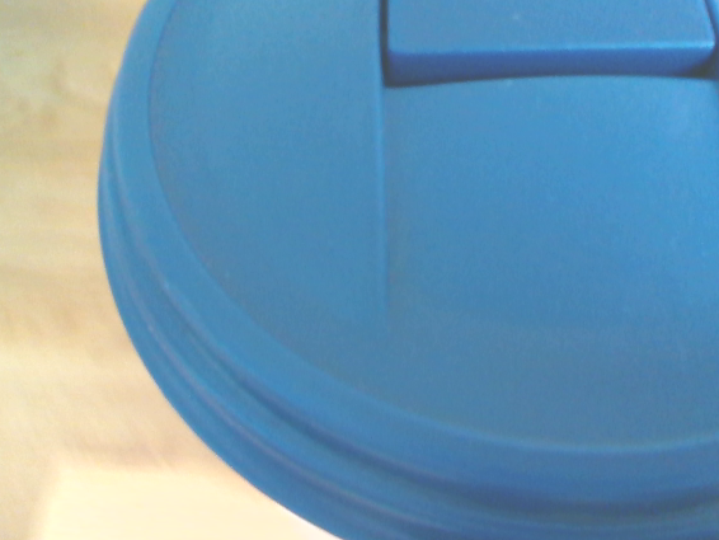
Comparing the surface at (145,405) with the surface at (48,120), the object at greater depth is the surface at (48,120).
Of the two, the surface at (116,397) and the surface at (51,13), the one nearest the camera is the surface at (116,397).
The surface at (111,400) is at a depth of 14.2 in.
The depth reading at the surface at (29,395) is 14.2 in.
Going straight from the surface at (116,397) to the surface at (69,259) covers 3.0 in.
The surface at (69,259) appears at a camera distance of 15.4 in.
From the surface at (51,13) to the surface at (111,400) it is 9.6 in.
